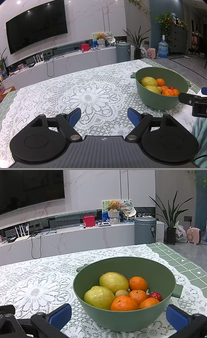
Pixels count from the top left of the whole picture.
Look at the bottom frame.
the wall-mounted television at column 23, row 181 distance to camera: 58 in
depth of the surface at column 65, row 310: 4 in
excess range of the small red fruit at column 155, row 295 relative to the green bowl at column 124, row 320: 3 in
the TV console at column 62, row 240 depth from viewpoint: 65 in
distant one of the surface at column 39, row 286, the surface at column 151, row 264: the surface at column 39, row 286
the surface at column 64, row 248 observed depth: 67 in
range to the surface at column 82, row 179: 67 in
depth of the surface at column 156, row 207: 76 in
